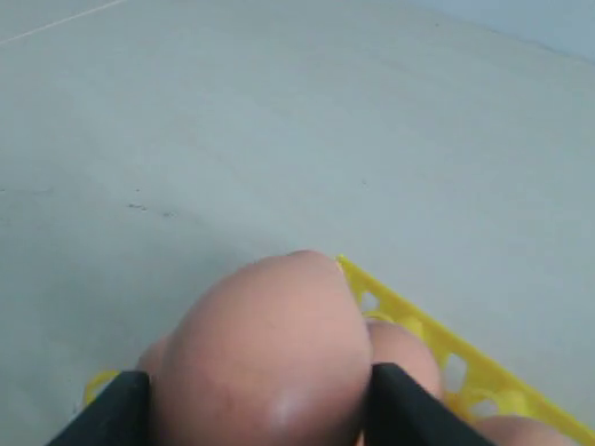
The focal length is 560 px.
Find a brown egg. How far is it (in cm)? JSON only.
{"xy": [260, 382], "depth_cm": 10.2}
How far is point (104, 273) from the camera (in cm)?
33.4
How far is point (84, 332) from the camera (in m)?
0.303
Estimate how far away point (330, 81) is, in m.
0.470
